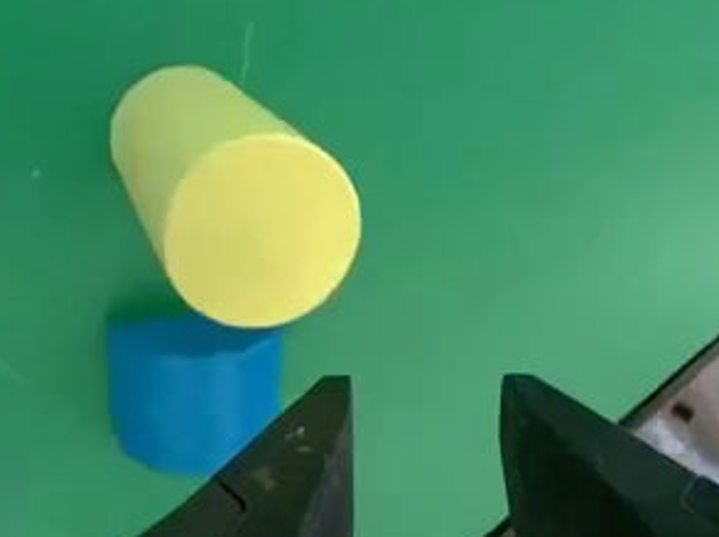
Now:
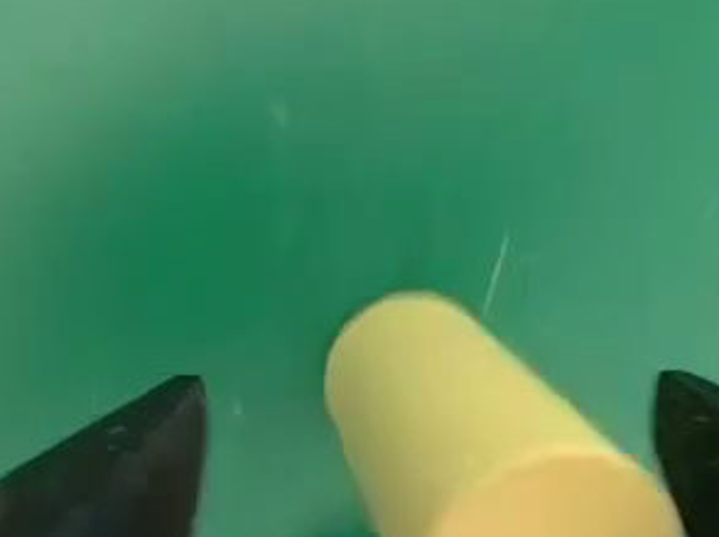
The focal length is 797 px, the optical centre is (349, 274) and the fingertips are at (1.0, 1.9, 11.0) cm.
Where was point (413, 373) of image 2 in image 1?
[163, 114]
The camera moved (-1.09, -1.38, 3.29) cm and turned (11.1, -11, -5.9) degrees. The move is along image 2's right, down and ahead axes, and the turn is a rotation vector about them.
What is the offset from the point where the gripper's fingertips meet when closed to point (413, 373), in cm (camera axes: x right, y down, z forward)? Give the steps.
In image 1: (163, 114)
Lens distortion: small
Without the rotation = (163, 114) rotated by (-11.1, 11, 5.9) degrees = (330, 263)
Disparity in y = 263 − 373 = -110 px
Pixels from centre = 263 − 274 = -11 px
Depth = (focal length × move down − pixels from centre × move ahead) ÷ disparity = (797 × (-1.38) − (-11) × 3.29) ÷ (-110) = (-1099.86 − (-36.19)) ÷ (-110) = -1063.67 ÷ (-110) = 9.7 cm
Right of the camera = (x − centre x) × depth ÷ focal length = (413 − 349) × 9.7 ÷ 797 = 0.8 cm
Down from the camera = (y − centre y) × depth ÷ focal length = (373 − 274) × 9.7 ÷ 797 = 1.2 cm
From the fingertips = (right, down, depth) − fingertips = (0.8, 1.2, 9.7) − (1.0, 1.9, 11.0) = (-0.2, -0.7, -1.3) cm
Would closing now pinch that exact spot? maybe
